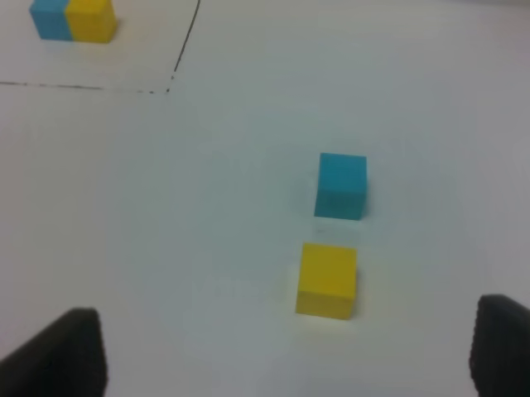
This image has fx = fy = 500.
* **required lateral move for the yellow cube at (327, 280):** right
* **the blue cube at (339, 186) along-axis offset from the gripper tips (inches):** 10.9
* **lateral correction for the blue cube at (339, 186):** right
